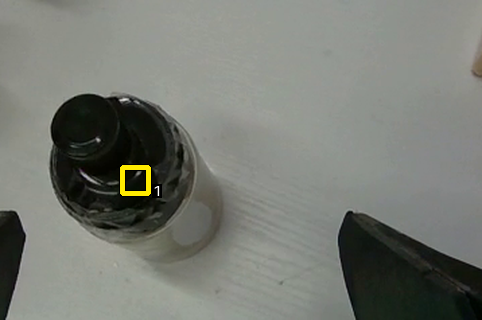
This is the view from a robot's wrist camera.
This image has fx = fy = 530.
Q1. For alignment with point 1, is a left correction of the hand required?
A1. Yes

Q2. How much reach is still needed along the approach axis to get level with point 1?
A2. 4.2cm

